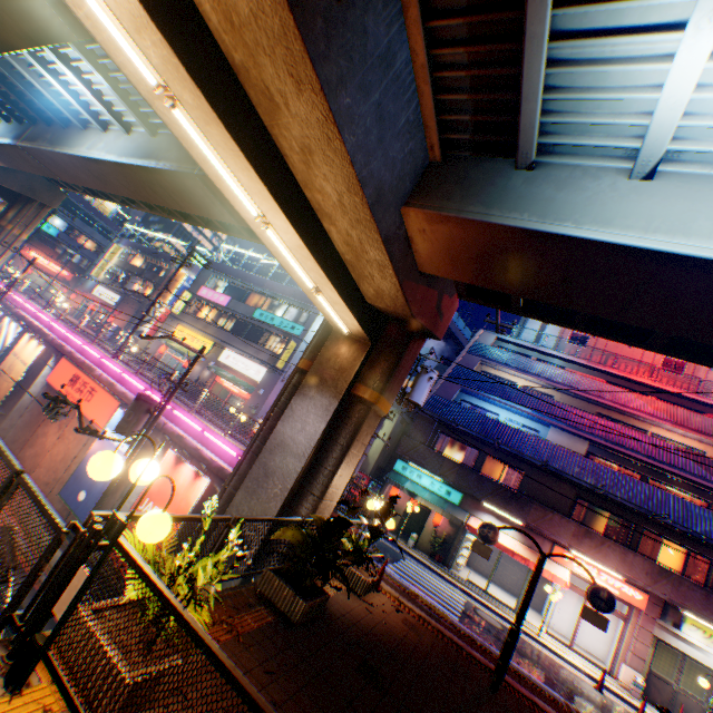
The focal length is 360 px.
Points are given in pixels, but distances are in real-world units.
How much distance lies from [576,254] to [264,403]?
25.3 meters

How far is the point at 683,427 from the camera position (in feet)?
69.6

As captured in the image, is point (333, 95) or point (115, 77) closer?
point (333, 95)

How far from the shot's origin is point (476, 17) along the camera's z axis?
197 inches

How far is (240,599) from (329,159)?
7441 millimetres

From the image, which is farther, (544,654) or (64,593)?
(544,654)

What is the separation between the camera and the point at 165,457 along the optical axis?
14.6 meters

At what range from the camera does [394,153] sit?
20.4 feet

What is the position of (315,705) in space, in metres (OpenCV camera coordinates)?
(-0.54, 4.67, 4.77)

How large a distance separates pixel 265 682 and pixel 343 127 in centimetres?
756

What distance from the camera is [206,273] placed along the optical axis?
37.2 m

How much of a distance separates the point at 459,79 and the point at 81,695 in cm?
914

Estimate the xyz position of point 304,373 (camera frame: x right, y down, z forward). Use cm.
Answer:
(-174, 58, 1200)

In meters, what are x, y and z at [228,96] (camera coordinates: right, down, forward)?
(-1.79, -3.64, 4.99)

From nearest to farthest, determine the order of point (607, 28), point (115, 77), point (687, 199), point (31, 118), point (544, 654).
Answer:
point (607, 28), point (687, 199), point (115, 77), point (544, 654), point (31, 118)

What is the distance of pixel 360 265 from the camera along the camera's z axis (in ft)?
27.1

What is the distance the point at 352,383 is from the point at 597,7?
8.96 m

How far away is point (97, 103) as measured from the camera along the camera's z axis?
12.0 m

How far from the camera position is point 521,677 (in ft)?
33.7

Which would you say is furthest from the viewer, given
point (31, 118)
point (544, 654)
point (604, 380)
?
point (604, 380)

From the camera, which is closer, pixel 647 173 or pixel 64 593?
pixel 64 593

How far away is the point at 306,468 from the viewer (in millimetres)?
10500

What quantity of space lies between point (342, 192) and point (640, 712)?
20774 millimetres
